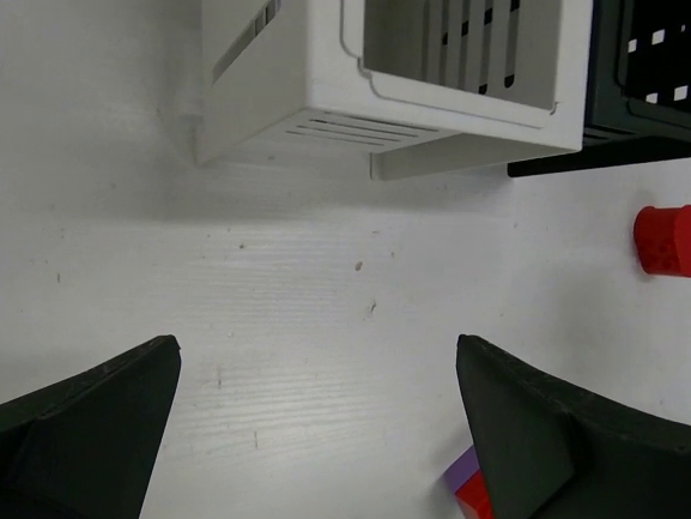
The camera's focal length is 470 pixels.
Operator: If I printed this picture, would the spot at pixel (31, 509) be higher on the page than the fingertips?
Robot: No.
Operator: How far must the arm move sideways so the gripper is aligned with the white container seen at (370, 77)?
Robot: The lateral offset of the white container seen at (370, 77) from the gripper fingertips is 16 mm right.
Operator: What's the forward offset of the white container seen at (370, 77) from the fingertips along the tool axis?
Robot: Moving straight along its axis, the tool tip reaches the level of the white container seen at (370, 77) after 38 mm.
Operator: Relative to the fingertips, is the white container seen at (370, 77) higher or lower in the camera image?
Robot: In the camera image, the white container seen at (370, 77) appears higher than the fingertips.
